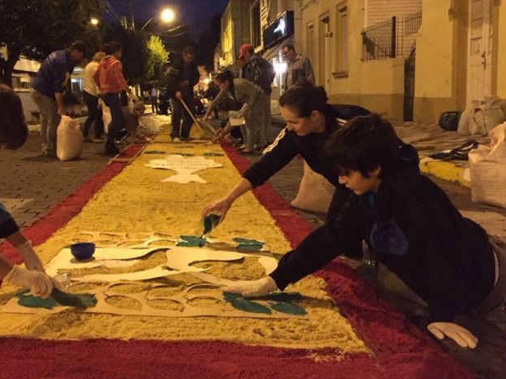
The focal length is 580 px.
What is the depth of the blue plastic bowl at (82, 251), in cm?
372.3
